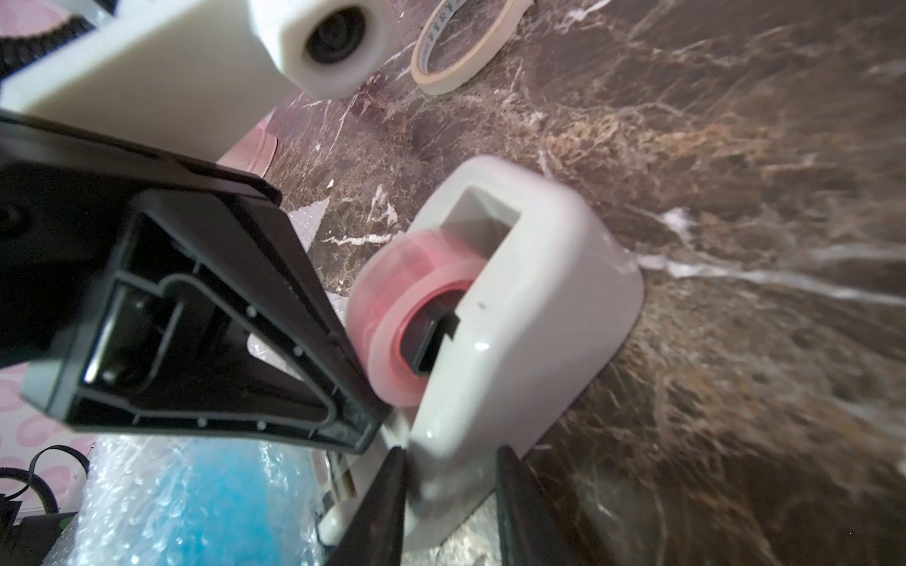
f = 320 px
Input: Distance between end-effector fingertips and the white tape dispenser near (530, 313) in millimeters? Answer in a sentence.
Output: The white tape dispenser near (530, 313) is located 54mm from the end effector's fingertips.
